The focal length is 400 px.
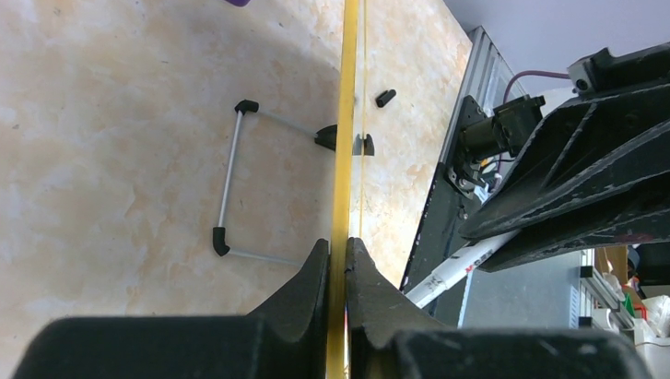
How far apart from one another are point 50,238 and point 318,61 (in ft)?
1.112

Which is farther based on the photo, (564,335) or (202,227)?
(202,227)

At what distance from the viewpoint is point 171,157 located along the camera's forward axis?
34.5cm

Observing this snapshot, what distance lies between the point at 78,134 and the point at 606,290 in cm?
103.1

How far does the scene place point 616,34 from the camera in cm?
75.7

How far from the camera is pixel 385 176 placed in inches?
20.78

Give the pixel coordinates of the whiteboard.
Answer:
[340, 159]

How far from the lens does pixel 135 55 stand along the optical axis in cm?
34.4

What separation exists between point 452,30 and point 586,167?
668 millimetres

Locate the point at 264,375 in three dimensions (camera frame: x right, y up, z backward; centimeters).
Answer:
(-0.6, -1.5, -3.2)

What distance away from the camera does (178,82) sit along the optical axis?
365 mm

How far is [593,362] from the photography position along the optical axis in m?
0.031

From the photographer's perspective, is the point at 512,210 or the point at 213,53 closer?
the point at 512,210

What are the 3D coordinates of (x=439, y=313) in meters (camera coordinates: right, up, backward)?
(0.139, -0.165, -0.527)

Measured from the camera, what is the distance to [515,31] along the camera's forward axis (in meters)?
0.820

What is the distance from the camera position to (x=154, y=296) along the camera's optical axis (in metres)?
0.311

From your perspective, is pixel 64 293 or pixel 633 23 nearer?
pixel 64 293

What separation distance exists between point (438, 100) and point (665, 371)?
2.901ft

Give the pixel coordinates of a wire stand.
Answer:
(229, 178)
